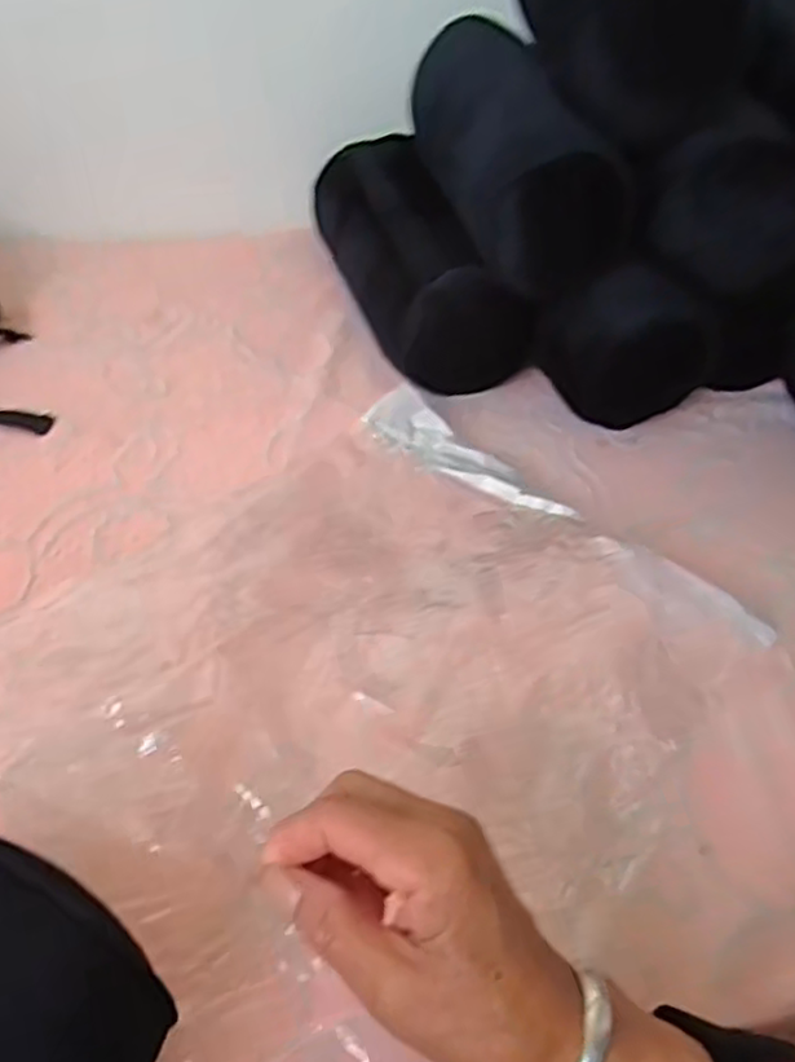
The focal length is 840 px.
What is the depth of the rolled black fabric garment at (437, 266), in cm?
73.5
